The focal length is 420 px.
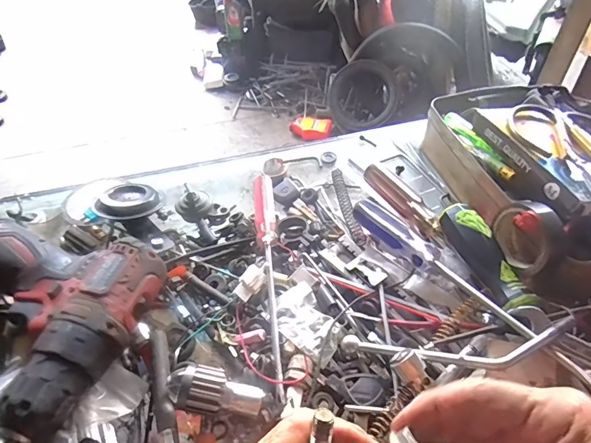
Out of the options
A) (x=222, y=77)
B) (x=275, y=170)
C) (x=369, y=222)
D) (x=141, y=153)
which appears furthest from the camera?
(x=222, y=77)

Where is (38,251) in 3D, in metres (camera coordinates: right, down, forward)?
(-0.202, 0.024, 0.327)

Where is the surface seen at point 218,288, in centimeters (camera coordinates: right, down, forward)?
(-6.7, 5.8, 36.1)

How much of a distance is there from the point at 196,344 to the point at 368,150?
0.972ft

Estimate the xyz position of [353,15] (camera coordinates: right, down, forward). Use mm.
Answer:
(305, -1083, 2191)

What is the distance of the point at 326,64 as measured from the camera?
2.61m

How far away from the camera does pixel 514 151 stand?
37.6 centimetres

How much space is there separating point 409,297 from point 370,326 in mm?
45

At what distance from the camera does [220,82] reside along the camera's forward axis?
8.562ft

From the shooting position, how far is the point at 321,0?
231.2 centimetres

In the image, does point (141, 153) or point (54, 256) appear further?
point (141, 153)

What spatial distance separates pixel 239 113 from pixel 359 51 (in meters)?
0.76

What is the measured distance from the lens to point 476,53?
6.684ft

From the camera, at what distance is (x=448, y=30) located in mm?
2075

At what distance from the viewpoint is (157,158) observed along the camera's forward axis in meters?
2.13

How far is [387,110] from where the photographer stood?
2301mm

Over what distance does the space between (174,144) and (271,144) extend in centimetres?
51.5

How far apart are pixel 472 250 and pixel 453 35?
2073 millimetres

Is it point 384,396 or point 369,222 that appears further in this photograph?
point 369,222

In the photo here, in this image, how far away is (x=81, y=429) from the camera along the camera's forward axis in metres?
0.27

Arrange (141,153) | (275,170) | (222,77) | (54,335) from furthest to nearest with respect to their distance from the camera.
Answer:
(222,77) → (141,153) → (275,170) → (54,335)

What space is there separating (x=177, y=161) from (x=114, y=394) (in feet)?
6.37
